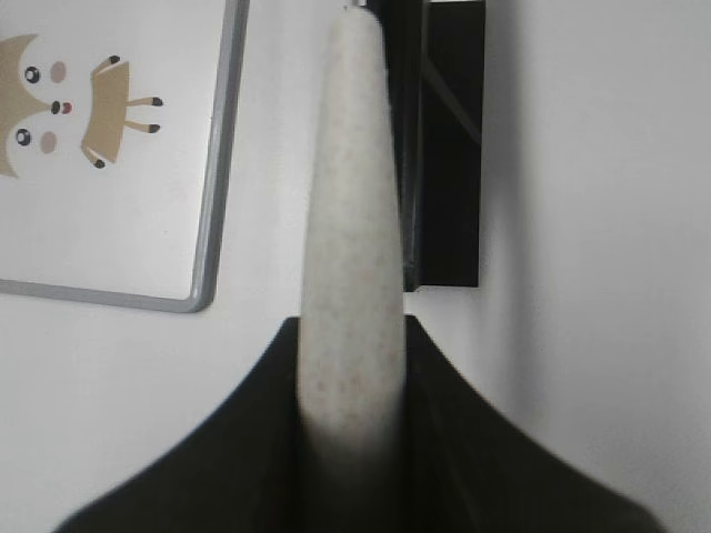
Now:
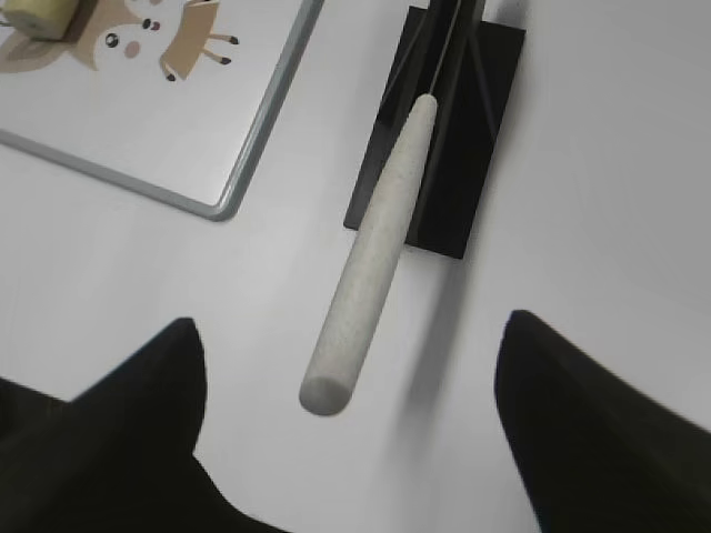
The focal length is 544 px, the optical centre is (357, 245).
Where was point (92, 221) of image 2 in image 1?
[61, 346]
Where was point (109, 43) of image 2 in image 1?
[21, 142]
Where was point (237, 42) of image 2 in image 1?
[161, 103]
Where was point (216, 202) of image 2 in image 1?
[187, 296]
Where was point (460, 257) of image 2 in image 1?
[476, 285]
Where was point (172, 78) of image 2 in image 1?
[101, 164]
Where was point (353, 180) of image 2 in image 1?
hidden
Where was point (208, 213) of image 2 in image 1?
[181, 309]
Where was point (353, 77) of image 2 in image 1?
[302, 109]
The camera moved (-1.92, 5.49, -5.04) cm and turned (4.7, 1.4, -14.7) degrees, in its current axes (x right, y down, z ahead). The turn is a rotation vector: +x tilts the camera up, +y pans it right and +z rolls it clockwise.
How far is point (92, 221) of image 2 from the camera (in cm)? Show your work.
Same point in image 1: (61, 346)
Lens distortion: small
With the camera's turn undone = (61, 346) rotated by (-4.7, -1.4, 14.7) degrees = (17, 311)
Parallax in y = 311 - 221 = 90 px
Pixels from centre = 311 - 245 = 66 px
Depth = (focal length × move down - pixels from centre × move ahead) / parallax = (544 × 5.49 - 66 × (-5.04)) / 90 = (2986.56 - (-332.64)) / 90 = 3319.2 / 90 = 36.9 cm
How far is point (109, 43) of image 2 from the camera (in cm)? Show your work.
Same point in image 1: (21, 142)
Lens distortion: small
With the camera's turn undone = (21, 142) rotated by (-4.7, -1.4, 14.7) degrees = (40, 103)
Parallax in x = 40 - 109 = -69 px
Pixels from centre = 40 - 357 = -317 px
Depth = (focal length × move right - pixels from centre × move ahead) / parallax = (544 × (-1.92) - (-317) × (-5.04)) / (-69) = (-1044.48 - 1597.68) / (-69) = -2642.16 / (-69) = 38.3 cm
